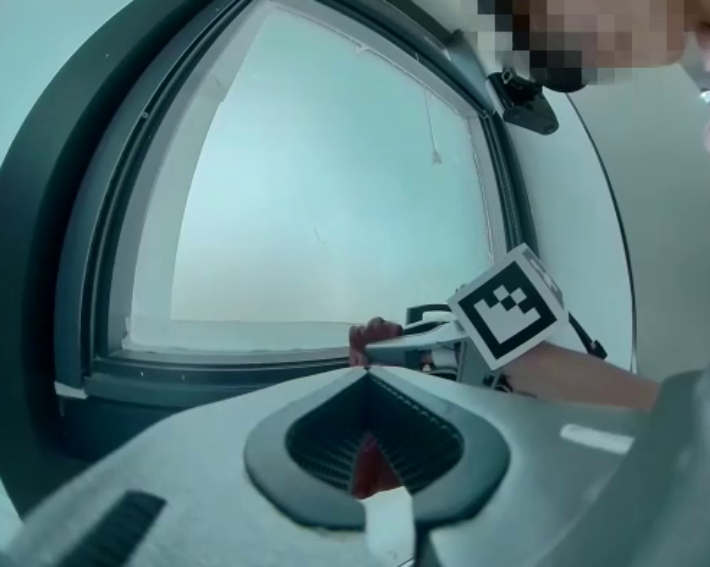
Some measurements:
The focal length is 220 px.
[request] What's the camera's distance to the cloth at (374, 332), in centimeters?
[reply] 24.5 cm.
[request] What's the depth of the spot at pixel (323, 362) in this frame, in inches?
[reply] 9.4 in.
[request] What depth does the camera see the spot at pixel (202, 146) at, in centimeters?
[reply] 22.4 cm.
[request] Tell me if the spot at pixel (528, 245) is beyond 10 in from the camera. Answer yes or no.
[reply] Yes.
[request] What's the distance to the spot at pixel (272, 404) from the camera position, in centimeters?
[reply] 7.4 cm.
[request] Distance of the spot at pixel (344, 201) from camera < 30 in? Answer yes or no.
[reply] Yes.
